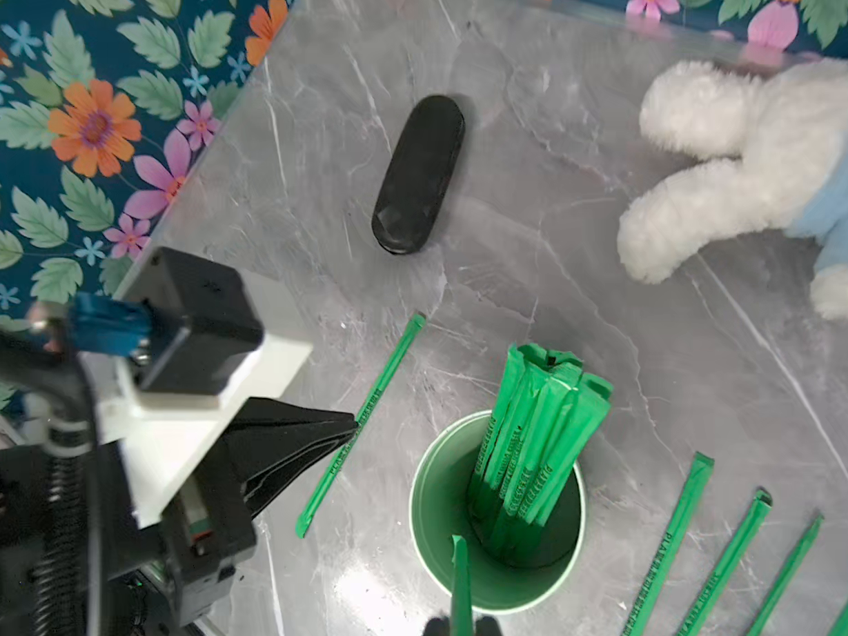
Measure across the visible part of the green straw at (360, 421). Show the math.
Physical size ≈ 23.8 cm
Edge pixels: (297, 534), (421, 314)
Size in pixels = √((421 - 297)² + (534 - 314)²) = 253 px
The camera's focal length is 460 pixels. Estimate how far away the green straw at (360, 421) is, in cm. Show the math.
Depth = focal length · physical size / size in pixels = 460 · 23.8 / 253 = 43.3 cm
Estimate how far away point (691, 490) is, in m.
0.376
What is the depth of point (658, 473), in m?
0.387
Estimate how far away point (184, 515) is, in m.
0.178
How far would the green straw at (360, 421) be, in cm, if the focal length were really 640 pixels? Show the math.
Depth = focal length · physical size / size in pixels = 640 · 23.8 / 253 = 60.2 cm
